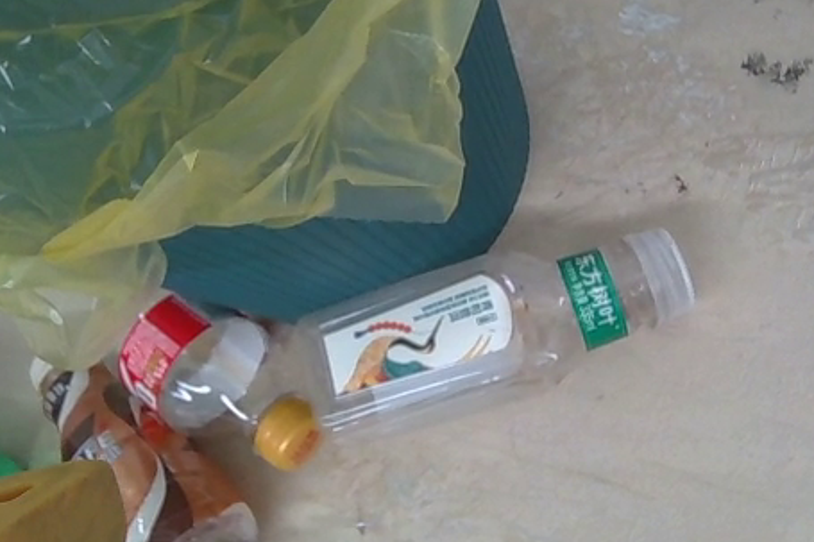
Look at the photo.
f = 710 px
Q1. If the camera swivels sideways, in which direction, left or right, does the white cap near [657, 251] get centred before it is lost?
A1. right

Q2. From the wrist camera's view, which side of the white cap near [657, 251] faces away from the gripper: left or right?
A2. right

